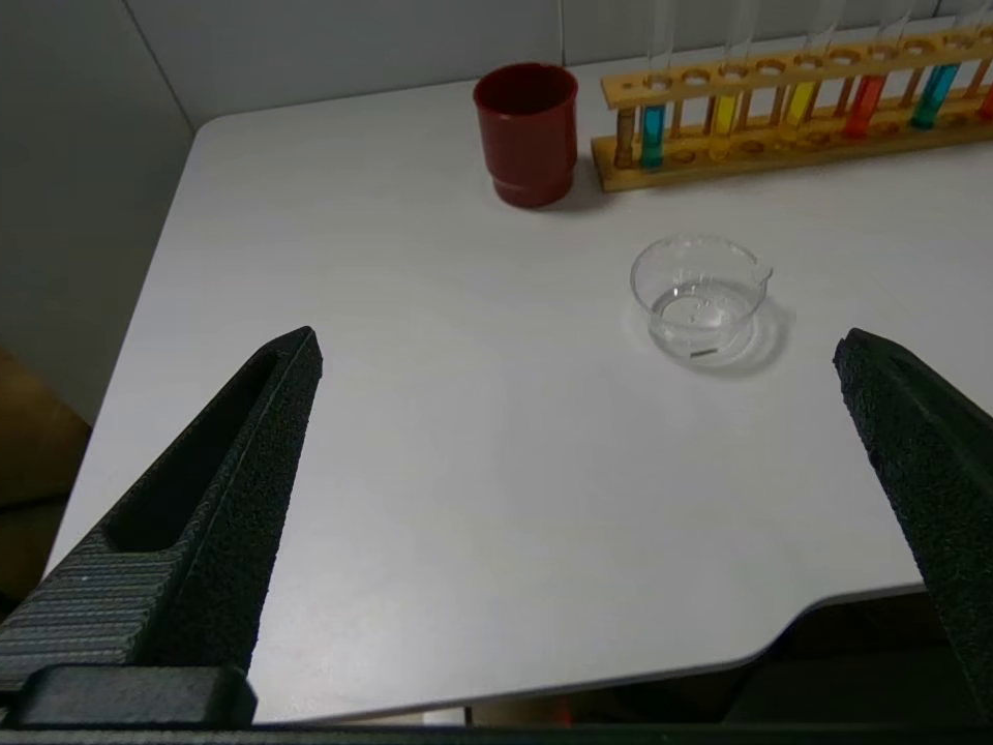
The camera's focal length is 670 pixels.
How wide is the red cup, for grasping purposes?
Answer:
7.3 cm
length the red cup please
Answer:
11.3 cm
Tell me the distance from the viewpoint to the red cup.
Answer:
55.1 cm
